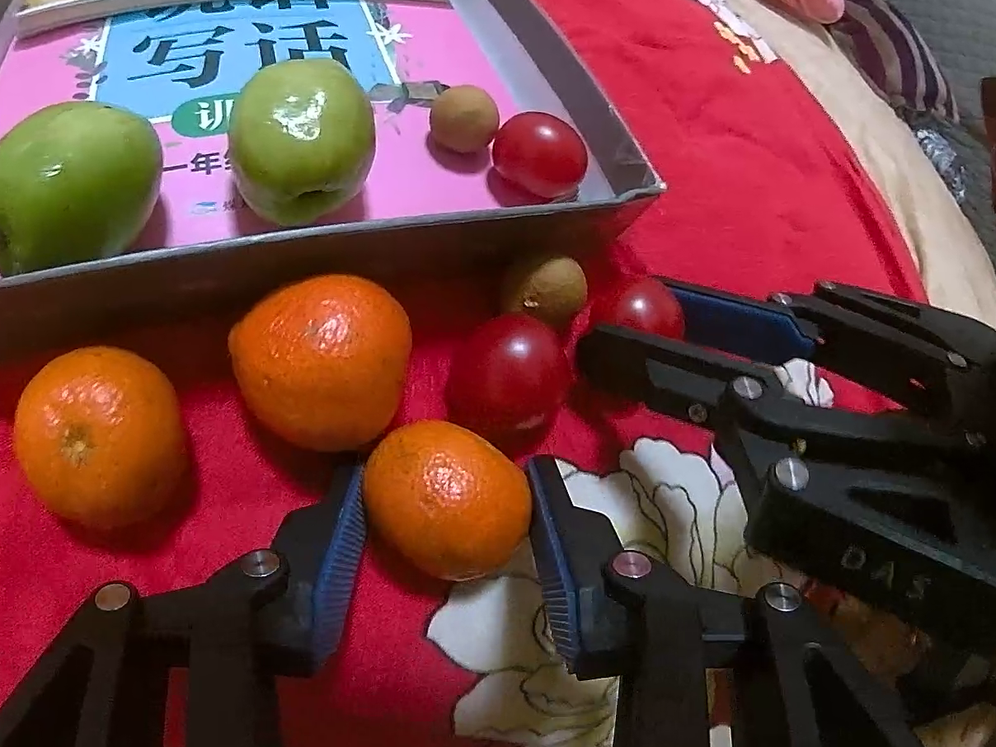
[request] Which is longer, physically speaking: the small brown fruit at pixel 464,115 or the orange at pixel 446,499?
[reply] orange
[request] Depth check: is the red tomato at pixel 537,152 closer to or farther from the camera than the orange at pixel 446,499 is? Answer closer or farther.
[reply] farther
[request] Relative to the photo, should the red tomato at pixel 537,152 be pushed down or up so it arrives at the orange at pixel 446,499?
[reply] down
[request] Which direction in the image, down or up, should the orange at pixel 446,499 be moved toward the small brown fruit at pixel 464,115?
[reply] up
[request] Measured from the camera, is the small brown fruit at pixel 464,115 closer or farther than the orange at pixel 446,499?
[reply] farther
